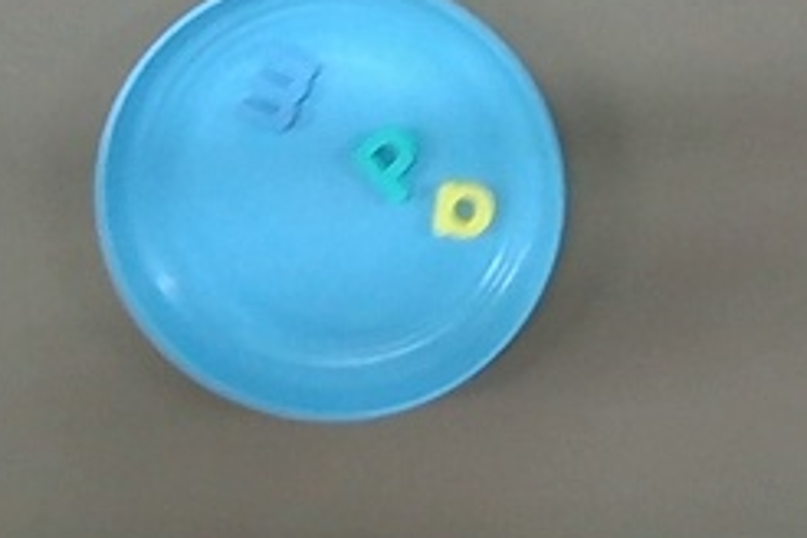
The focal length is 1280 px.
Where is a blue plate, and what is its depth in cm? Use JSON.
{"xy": [329, 185], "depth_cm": 55.8}
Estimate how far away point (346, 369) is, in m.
0.565
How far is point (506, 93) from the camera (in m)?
0.541
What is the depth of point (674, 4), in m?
0.556
